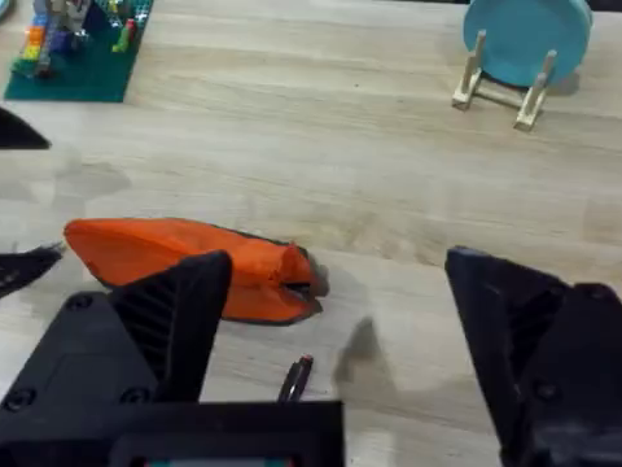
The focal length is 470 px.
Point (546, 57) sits forty-two centimetres from the camera.
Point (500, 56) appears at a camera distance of forty-six centimetres.
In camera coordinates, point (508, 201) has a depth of forty-five centimetres.
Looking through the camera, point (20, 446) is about eleven centimetres away.
